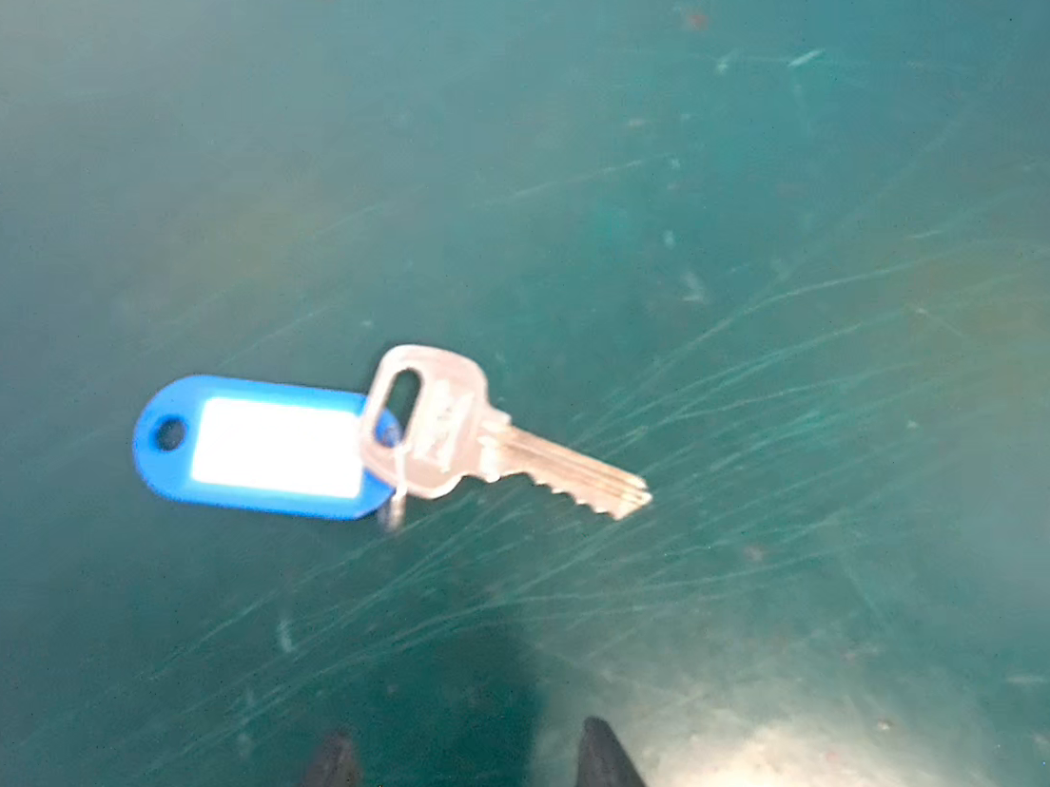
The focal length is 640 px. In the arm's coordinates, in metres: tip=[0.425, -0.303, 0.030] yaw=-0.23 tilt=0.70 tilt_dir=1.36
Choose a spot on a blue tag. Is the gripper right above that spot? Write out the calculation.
Blue tag: at (237, 443)
Spot straight below the gripper: (456, 729)
Offset right in the image ≈ -0.041 m
Offset up in the image ≈ 0.046 m
Image right, in the arm's axes = (cos(yaw), sin(yaw)) = (cos(-0.23), sin(-0.23)) = (0.974, -0.228)
Image up, in the arm's axes = (-sin(yaw), cos(yaw)) = (0.228, 0.974)
Move = offset right × image right + offset up × image up = -0.041 × (0.974, -0.228) + 0.046 × (0.228, 0.974) = (-0.029, 0.054) m
Goal = tip + move = (0.425, -0.303) + (-0.029, 0.054) = (0.396, -0.249) m
Distance to move = √((-0.029)² + 0.054²) = 0.061 m
Lined up (within 0.02 m)? 0.061 ≥ 0.02, so no
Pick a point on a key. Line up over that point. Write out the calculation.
Key: at (465, 439)
Spot straight below the gripper: (456, 729)
Offset right in the image ≈ 0.002 m
Offset up in the image ≈ 0.046 m
Image right, in the arm's axes = (cos(yaw), sin(yaw)) = (cos(-0.23), sin(-0.23)) = (0.974, -0.228)
Image up, in the arm's axes = (-sin(yaw), cos(yaw)) = (0.228, 0.974)
Move = offset right × image right + offset up × image up = 0.002 × (0.974, -0.228) + 0.046 × (0.228, 0.974) = (0.012, 0.044) m
Goal = tip + move = (0.425, -0.303) + (0.012, 0.044) = (0.437, -0.259) m
Distance to move = √(0.012² + 0.044²) = 0.046 m
Already lined up (within 0.02 m)? 0.046 ≥ 0.02, so no
